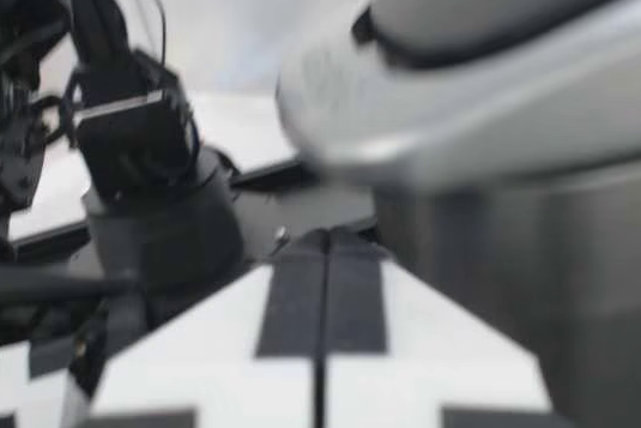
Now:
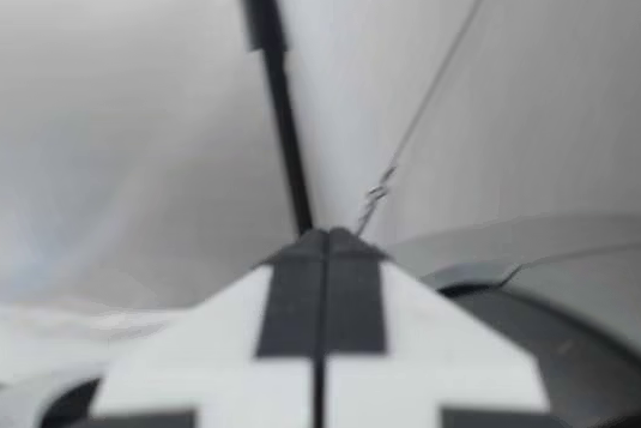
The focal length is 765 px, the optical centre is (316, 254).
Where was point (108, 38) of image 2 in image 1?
out of view
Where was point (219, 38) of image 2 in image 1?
out of view
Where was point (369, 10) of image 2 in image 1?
out of view
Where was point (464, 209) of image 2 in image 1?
out of view
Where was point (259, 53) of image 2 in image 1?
out of view
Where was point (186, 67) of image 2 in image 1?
out of view
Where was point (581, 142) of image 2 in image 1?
out of view
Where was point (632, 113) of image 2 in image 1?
out of view
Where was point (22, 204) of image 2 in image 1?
out of view
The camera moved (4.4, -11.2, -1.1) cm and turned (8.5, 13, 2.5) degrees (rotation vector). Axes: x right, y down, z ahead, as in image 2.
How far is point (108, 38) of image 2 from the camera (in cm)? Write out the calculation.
Match in image 1: out of view, so can't triangulate
Depth by eye ≈ 74.7 cm
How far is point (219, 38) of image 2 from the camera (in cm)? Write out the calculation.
Match in image 1: out of view, so can't triangulate
Depth by eye ≈ 73.6 cm
